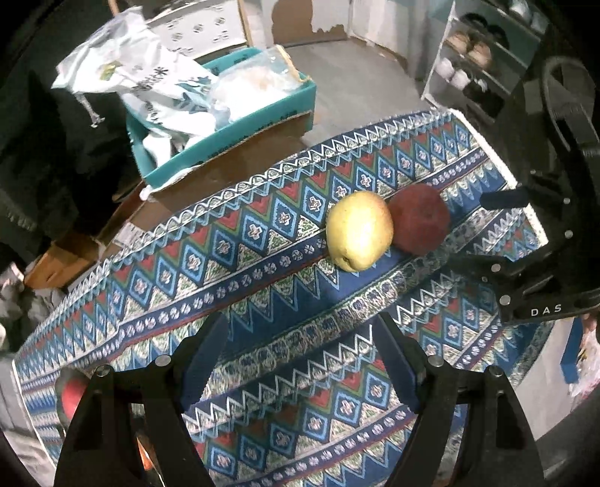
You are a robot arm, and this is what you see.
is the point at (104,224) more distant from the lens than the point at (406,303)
Yep
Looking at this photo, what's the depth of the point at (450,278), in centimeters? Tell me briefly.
Approximately 23.0 centimetres.
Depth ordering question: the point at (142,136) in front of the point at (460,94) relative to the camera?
Yep
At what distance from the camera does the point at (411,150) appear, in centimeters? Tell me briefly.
27.0 centimetres.
